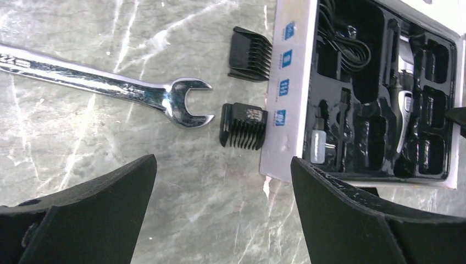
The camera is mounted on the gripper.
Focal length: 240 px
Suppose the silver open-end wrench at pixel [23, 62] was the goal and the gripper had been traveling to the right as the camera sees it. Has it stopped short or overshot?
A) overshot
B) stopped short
A) overshot
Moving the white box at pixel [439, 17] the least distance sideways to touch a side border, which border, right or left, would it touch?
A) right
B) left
A) right
